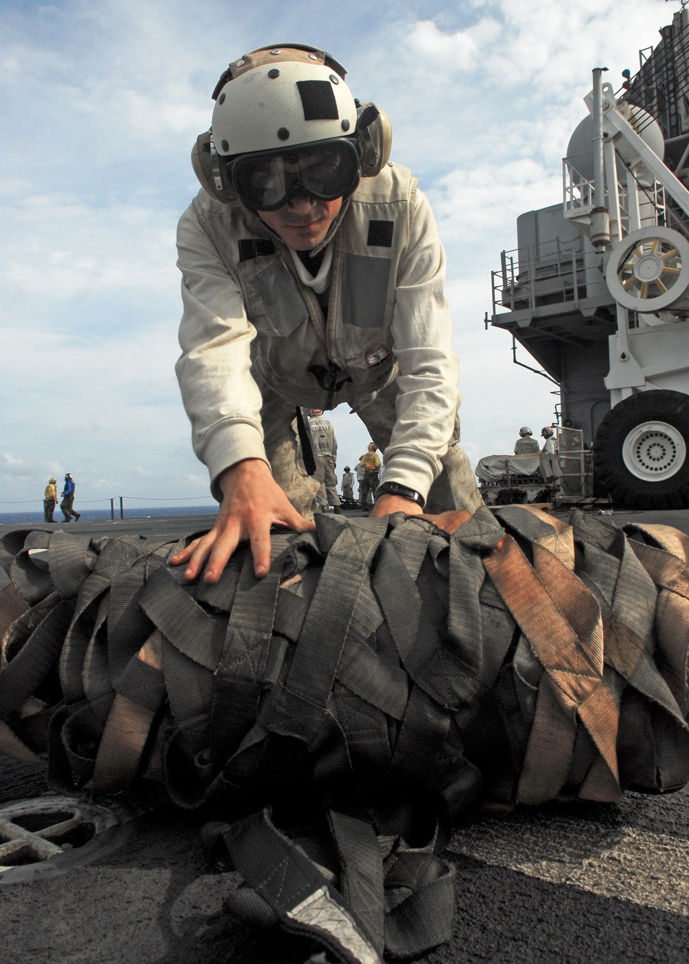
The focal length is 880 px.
Work out how long the clear safety goggles at [295, 173] is.
(A) 17 mm
(B) 168 mm
(C) 37 mm
(D) 79 mm
B
Depth estimate for the ear cup on helmet at [373, 139], please.
(A) 554 mm
(B) 1218 mm
B
Grasp planning: width of the white flight deck cranial helmet at [288, 117]?
(A) 481 mm
(B) 958 mm
(C) 242 mm
C
